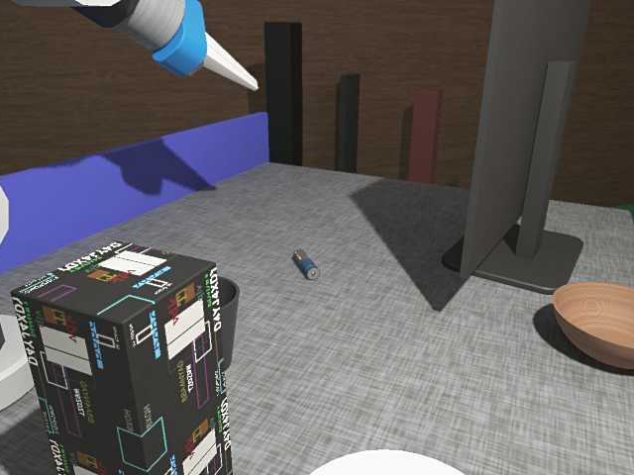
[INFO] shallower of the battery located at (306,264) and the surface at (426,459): the surface at (426,459)
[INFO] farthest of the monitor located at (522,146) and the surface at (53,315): the monitor located at (522,146)
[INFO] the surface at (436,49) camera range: 270.0 centimeters
